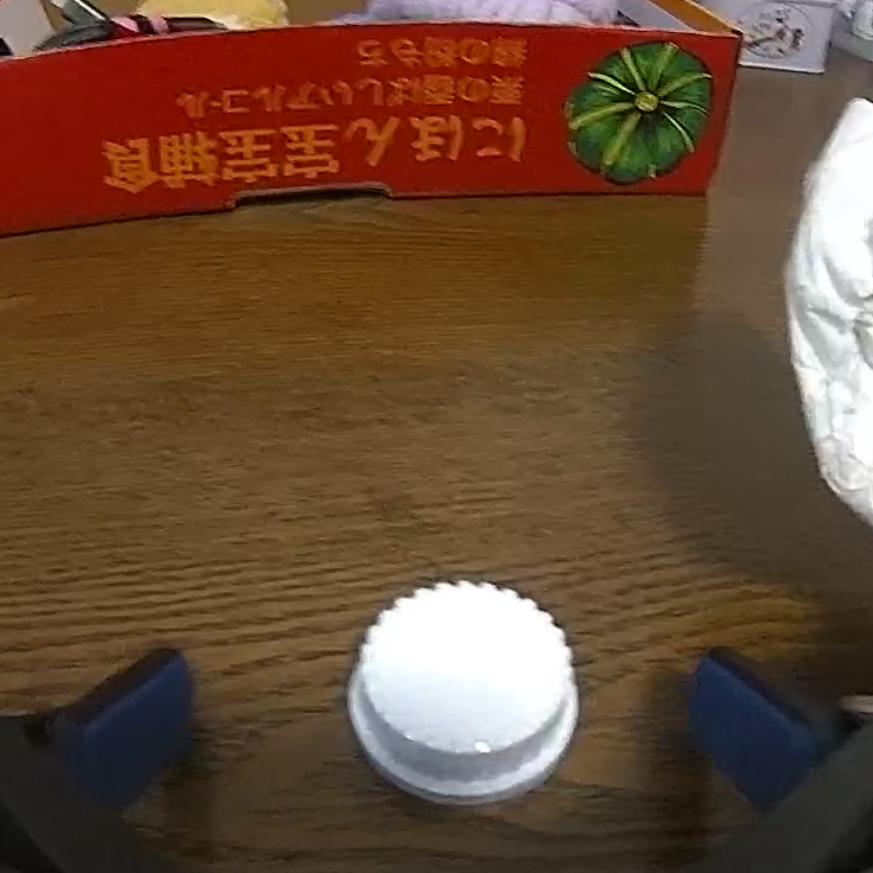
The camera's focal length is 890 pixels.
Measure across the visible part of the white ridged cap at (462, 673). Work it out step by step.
Actual size ≈ 4.0 cm
Edge pixels: (462, 581), (462, 803)
Size in pixels = 803 - 581 = 222 px
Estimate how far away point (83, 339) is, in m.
0.253
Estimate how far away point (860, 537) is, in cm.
19.8
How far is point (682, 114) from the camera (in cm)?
31.8
